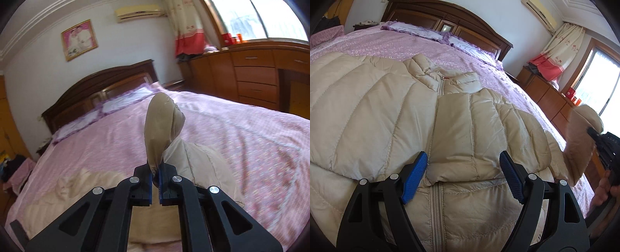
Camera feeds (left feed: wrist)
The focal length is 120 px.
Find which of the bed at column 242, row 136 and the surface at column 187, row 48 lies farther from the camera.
the surface at column 187, row 48
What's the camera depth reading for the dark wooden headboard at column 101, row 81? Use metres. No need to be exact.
1.6m
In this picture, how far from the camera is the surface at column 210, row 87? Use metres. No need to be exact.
1.5m
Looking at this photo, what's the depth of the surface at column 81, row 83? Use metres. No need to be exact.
1.5m
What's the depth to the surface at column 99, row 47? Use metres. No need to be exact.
1.4m
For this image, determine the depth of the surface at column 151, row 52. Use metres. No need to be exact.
1.7m
